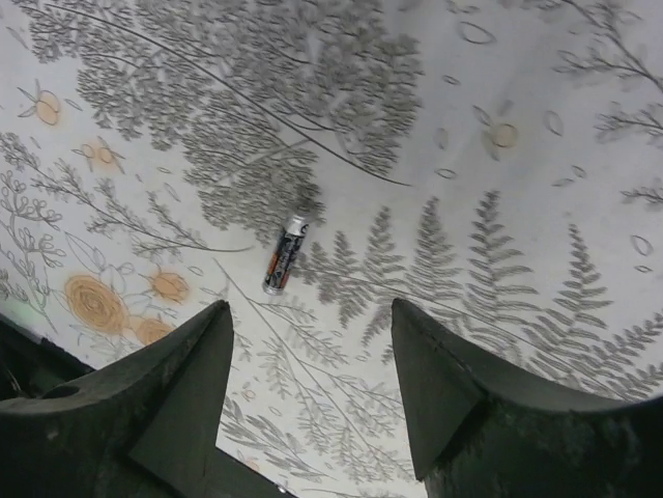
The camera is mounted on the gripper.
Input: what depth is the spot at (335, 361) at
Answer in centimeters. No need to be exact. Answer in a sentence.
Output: That's 21cm.
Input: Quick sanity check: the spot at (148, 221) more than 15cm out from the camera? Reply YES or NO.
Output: YES
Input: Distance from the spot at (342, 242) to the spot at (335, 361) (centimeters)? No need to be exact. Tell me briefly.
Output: 7cm or so.
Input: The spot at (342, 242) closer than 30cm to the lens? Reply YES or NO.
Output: YES
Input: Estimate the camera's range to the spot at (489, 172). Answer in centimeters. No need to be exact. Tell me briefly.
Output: Close to 15cm.
